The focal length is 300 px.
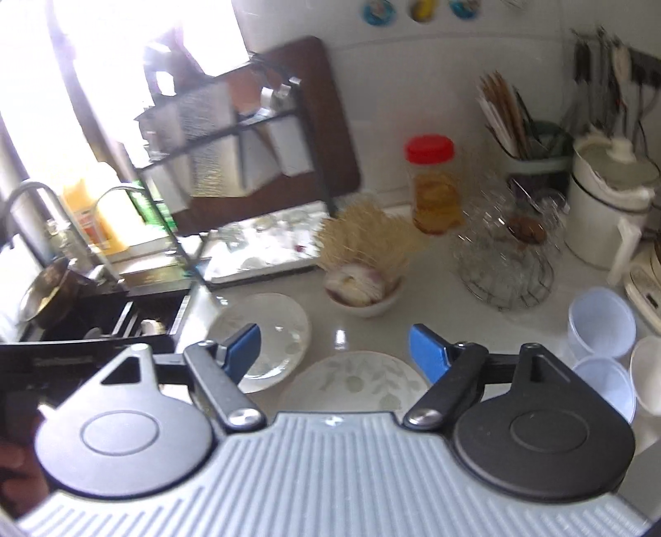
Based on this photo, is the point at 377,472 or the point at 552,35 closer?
the point at 377,472

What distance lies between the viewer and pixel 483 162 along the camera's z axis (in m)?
0.515

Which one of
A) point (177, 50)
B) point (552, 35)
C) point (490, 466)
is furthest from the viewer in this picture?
point (552, 35)

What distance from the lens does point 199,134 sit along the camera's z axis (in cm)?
40.0

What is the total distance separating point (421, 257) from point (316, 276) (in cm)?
19.3

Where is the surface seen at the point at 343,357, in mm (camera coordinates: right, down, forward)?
(13, 135, 379)

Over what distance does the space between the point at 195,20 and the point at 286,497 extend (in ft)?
2.238

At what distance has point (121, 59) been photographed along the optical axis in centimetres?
50.5

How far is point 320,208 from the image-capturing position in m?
0.575

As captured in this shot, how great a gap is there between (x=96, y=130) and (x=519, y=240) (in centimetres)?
102.3

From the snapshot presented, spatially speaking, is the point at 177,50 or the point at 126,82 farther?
the point at 126,82

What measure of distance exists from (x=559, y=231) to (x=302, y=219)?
450 mm

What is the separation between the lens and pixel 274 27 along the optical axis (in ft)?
1.378

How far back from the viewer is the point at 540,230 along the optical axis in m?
0.327

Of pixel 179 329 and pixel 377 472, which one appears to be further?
pixel 179 329

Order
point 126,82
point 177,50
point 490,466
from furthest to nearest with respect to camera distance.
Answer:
point 126,82
point 177,50
point 490,466

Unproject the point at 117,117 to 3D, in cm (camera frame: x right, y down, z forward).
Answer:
(-59.3, -37.4, 62.2)

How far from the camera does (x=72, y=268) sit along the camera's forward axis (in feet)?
2.057

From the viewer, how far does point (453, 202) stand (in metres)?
0.541

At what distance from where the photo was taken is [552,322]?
14.17 inches

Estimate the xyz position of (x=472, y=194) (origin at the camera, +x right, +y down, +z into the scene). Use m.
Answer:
(0.268, -0.114, 0.540)

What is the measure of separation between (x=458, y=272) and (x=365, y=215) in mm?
187

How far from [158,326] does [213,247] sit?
239mm
